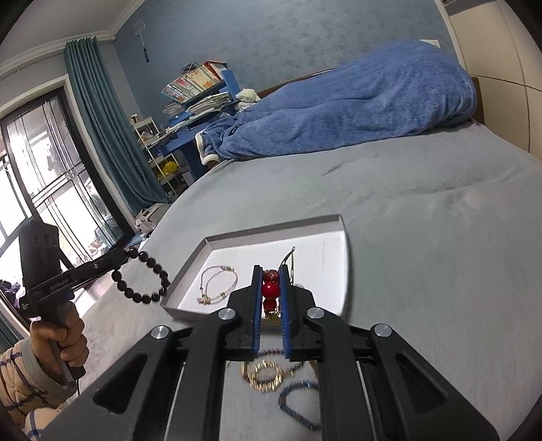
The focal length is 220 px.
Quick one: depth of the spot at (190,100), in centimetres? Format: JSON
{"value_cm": 156}
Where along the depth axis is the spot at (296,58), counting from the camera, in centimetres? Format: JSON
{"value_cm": 132}
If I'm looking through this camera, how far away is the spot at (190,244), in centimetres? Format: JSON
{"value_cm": 54}
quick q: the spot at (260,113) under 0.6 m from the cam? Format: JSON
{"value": false}
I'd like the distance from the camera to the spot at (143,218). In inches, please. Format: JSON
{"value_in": 66}
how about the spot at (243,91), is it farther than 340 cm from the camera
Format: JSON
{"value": false}
